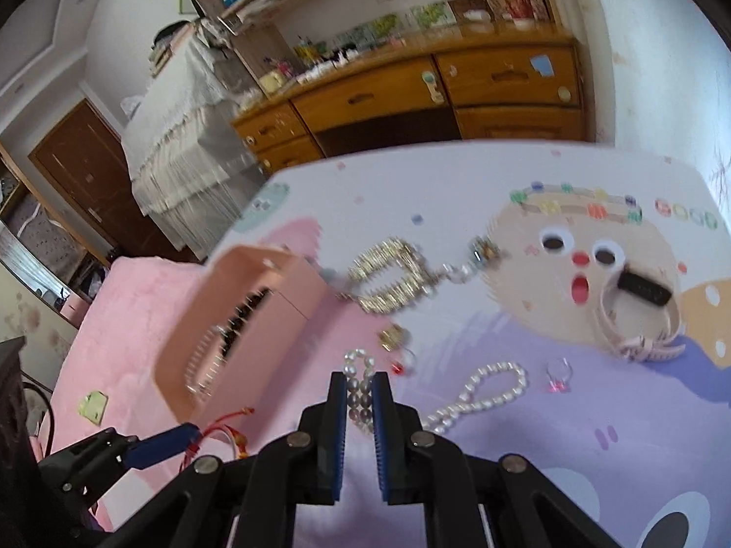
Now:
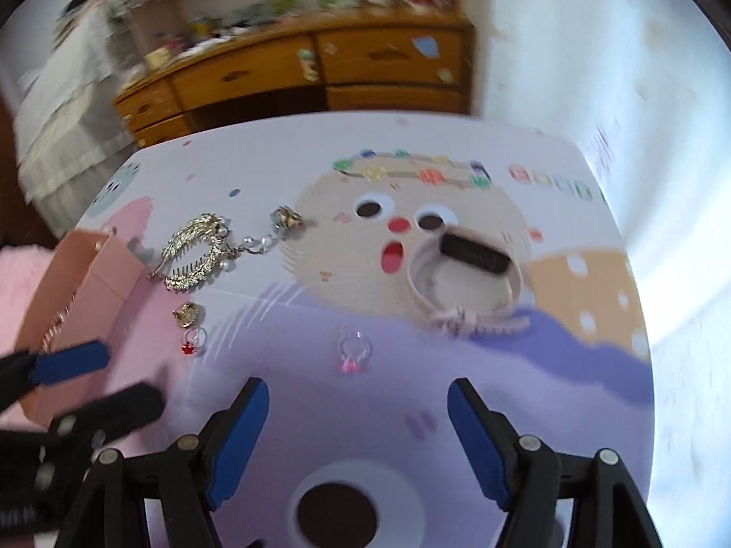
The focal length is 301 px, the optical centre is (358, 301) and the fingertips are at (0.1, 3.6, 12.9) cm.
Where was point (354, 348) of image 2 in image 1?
[560, 371]
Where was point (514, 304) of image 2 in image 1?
[673, 333]
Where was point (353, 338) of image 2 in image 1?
[559, 363]
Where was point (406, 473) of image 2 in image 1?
[593, 478]
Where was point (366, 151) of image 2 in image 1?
[536, 184]
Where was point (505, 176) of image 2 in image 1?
[652, 210]
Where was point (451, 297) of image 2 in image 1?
[627, 326]
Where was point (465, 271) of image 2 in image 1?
[635, 302]
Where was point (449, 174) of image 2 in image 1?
[610, 209]
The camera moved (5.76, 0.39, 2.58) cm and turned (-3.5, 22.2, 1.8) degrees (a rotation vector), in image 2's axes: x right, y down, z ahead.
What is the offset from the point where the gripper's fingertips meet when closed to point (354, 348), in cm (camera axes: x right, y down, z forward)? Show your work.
Same point in image 1: (560, 371)
Lens distortion: too large to triangulate
Depth by eye ~ 15.9 cm
Right of the camera = (x - centre x) * depth / focal length = (354 - 358) * 15.9 / 301 = -0.2 cm
Down from the camera = (y - centre y) * depth / focal length = (348 - 301) * 15.9 / 301 = 2.5 cm
From the fingertips = (right, down, depth) - fingertips = (-0.2, 2.5, 15.9) - (0.1, 3.6, 12.9) = (-0.3, -1.1, 3.0) cm
Between the fingers? no
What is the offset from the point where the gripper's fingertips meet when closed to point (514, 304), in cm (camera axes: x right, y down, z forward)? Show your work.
Same point in image 1: (673, 333)
Lens distortion: too large to triangulate
Depth by eye ~ 14.5 cm
Right of the camera ~ 8.3 cm
Down from the camera ~ 0.2 cm
From the fingertips = (right, down, depth) - fingertips = (8.3, 0.2, 14.5) - (0.1, 3.6, 12.9) = (8.2, -3.4, 1.6) cm
Between the fingers? no
